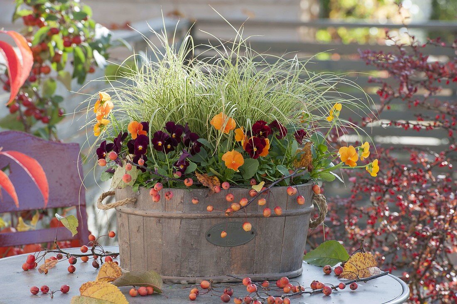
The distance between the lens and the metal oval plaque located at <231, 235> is 148.4 cm.
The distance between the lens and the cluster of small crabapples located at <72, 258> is 157.8 cm.
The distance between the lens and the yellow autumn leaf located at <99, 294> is 135.0 cm.
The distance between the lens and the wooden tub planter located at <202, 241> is 147.9 cm.
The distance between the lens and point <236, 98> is 153.0 cm.
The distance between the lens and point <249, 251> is 149.6 cm.
